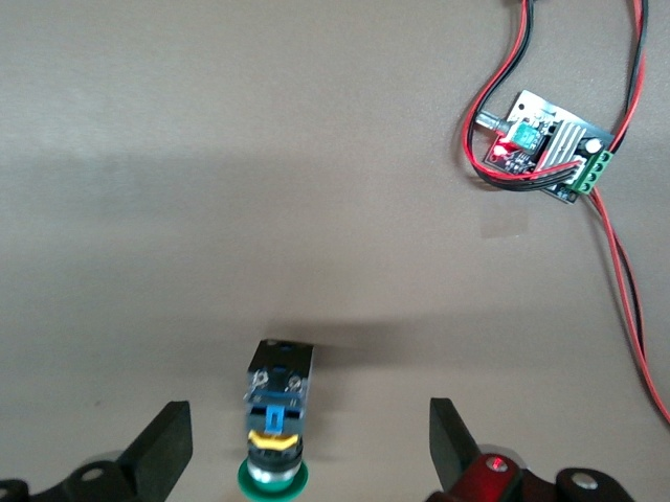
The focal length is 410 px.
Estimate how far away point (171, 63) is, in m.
0.188
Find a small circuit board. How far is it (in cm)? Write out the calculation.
Position in the image: (545, 136)
Edges: (504, 126), (600, 175)
Span in the image = sqrt((600 - 504)^2 + (175 - 126)^2) = 108 px
Physical span: about 5.1 cm
Depth = focal length * physical span / span in the image = 410 * 5.1 / 108 = 19.4 cm
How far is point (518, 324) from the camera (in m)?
0.219
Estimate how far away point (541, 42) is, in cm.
18.3
